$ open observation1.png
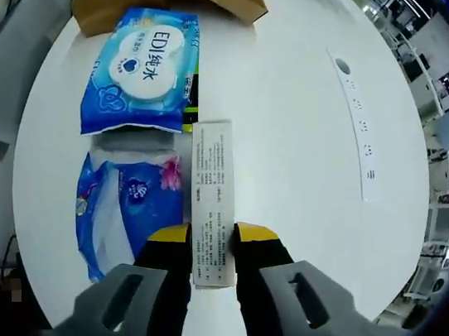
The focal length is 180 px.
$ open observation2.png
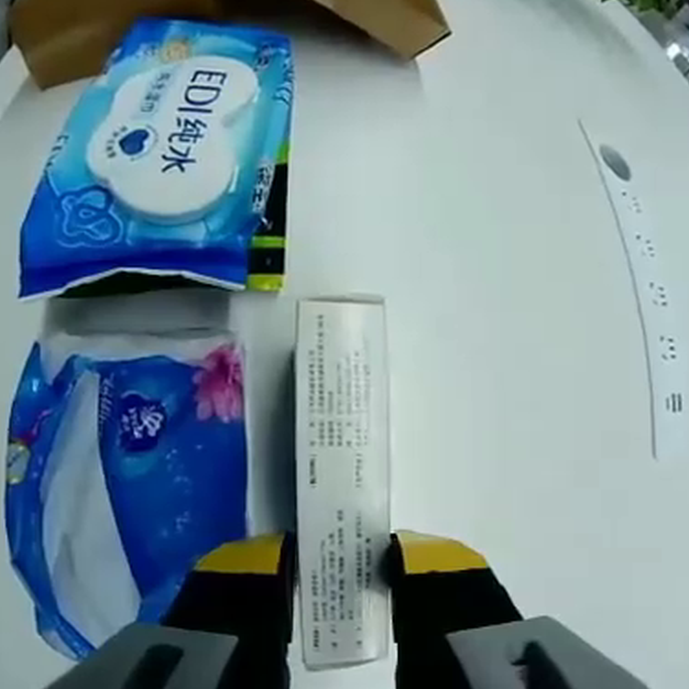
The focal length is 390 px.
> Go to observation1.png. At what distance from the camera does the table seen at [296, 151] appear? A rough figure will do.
19 cm
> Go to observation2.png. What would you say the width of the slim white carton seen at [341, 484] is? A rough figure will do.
3 cm
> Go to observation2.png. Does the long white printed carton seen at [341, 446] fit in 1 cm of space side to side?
No
